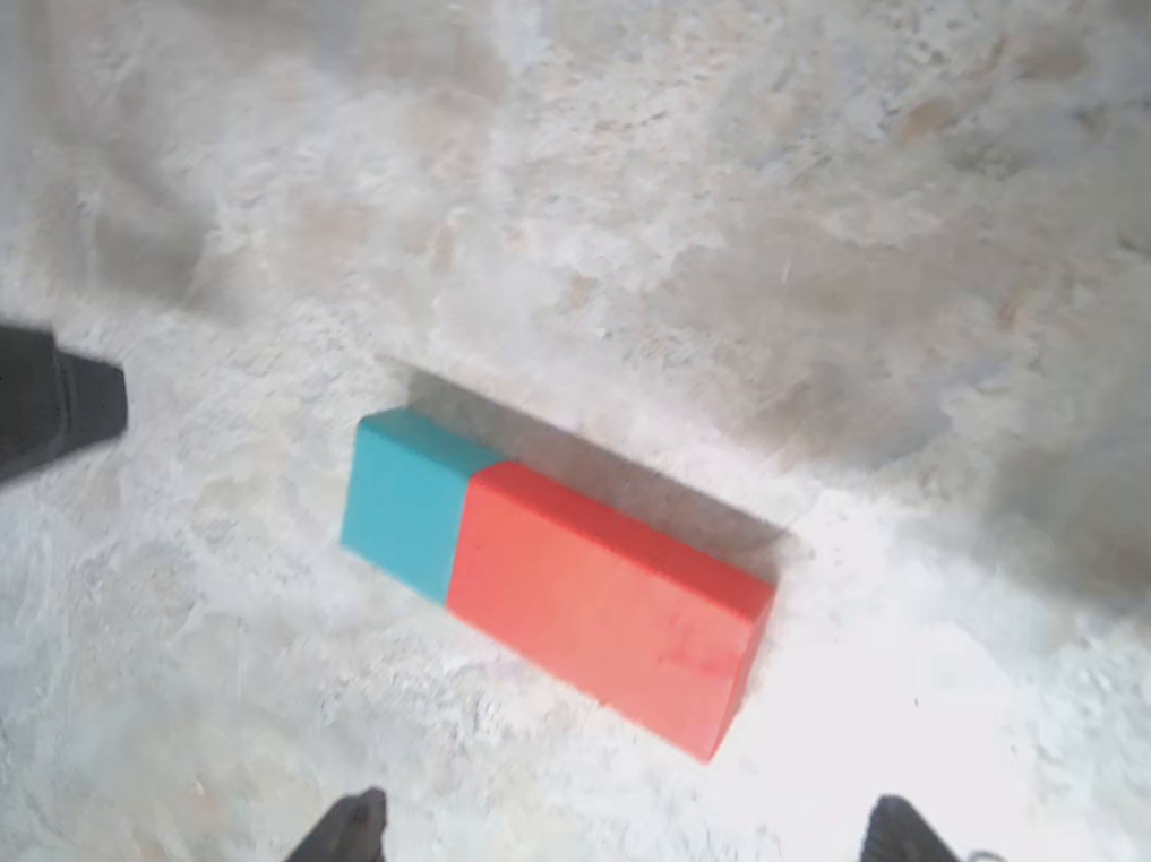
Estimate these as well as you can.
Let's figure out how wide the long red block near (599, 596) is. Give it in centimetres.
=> Best guess: 3.2 centimetres.
